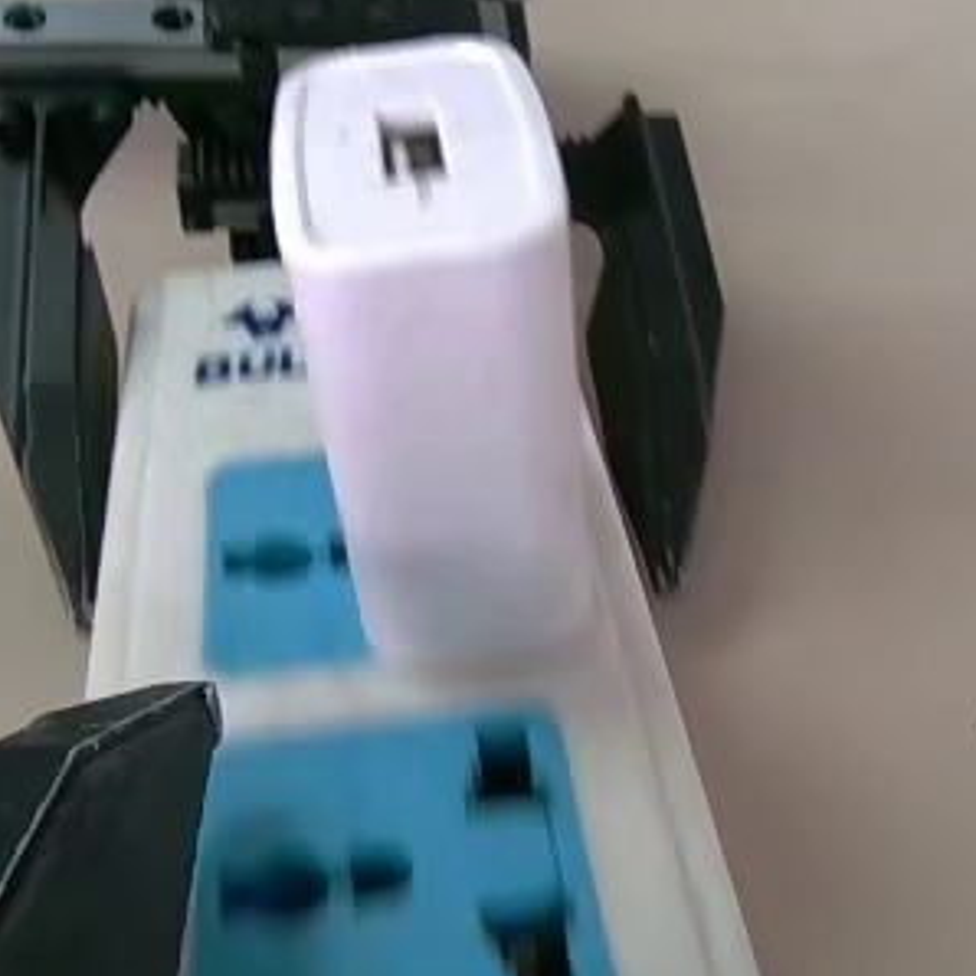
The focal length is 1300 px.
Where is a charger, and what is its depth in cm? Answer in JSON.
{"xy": [437, 361], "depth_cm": 10.8}
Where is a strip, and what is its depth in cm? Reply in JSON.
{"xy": [417, 889], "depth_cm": 11.3}
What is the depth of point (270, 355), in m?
0.166
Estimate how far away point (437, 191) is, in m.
0.107
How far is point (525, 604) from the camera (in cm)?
12.7
